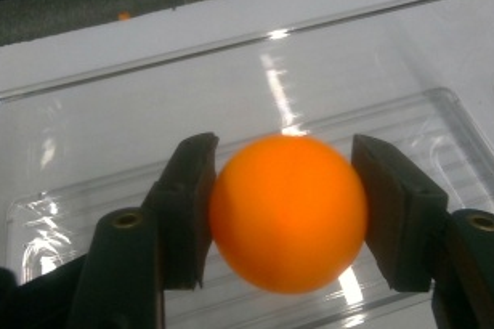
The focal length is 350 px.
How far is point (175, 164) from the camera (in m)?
0.083
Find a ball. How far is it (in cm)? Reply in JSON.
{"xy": [286, 217], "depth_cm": 7.6}
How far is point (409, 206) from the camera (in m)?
0.070
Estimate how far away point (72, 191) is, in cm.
17.9
